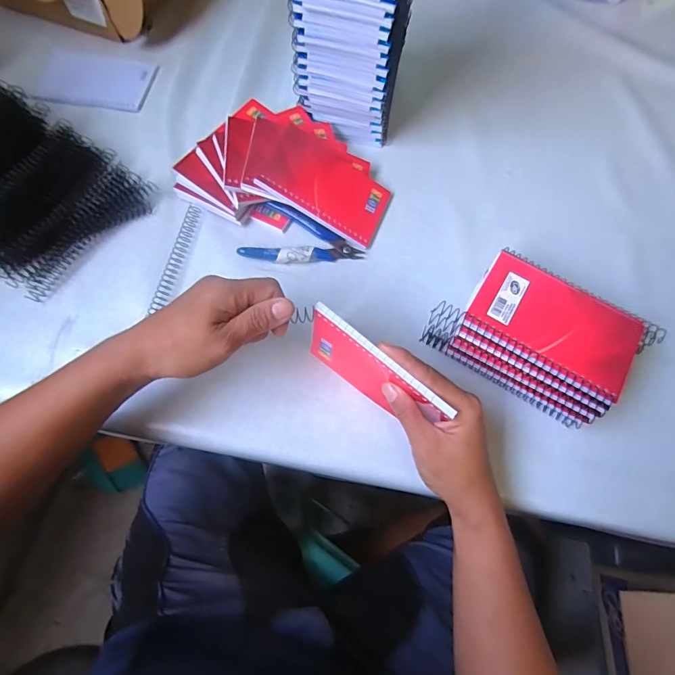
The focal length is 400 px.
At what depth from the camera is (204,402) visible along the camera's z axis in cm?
35.0

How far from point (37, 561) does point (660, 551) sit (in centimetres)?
132.1

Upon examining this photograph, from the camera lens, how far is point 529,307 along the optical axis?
1.083 ft

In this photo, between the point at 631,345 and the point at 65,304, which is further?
the point at 65,304

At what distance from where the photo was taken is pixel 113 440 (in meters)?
1.08

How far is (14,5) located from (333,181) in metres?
0.54

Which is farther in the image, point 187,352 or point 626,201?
point 626,201

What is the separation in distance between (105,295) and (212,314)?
186 mm

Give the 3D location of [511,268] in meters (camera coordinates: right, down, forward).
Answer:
(0.151, -0.060, 0.344)

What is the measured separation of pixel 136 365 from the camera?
0.873 ft

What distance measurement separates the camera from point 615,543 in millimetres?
704

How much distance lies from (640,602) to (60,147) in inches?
30.57

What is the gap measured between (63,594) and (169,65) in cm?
116.1

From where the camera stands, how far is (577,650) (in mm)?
962

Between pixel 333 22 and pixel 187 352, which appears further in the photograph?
pixel 333 22

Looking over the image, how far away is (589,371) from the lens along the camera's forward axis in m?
0.31

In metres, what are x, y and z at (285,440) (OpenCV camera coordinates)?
(-0.045, 0.089, 0.341)

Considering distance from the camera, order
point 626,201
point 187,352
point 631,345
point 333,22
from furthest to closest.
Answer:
1. point 626,201
2. point 333,22
3. point 631,345
4. point 187,352

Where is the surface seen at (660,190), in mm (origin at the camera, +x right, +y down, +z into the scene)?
(381, -174, 467)

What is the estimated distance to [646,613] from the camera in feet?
1.37

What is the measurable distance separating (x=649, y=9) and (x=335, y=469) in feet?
2.72

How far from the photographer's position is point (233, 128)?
1.311 ft

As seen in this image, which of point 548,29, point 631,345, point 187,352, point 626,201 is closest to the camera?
point 187,352
